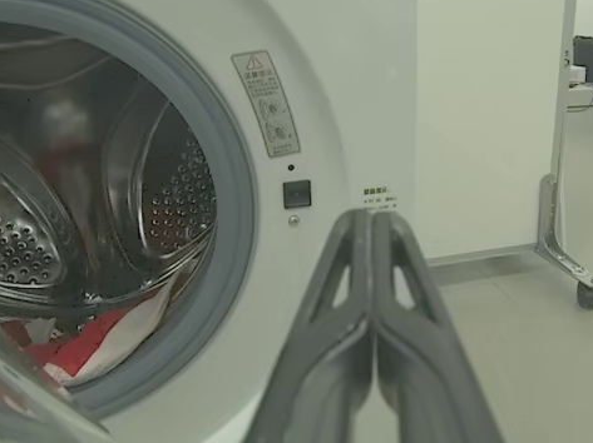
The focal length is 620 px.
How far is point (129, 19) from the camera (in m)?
0.363
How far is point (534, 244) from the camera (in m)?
1.263
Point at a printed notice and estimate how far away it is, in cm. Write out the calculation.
Position in the image: (255, 68)
Opposite edges: (249, 53), (288, 154)
Size in pixels = sqrt((288 - 249)^2 + (154 - 53)^2) = 108 px
Real size: about 7.5 cm
Distance from the camera = focal length * real size / size in pixels = 620 * 7.5 / 108 = 43.1 cm
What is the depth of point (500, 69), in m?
1.160
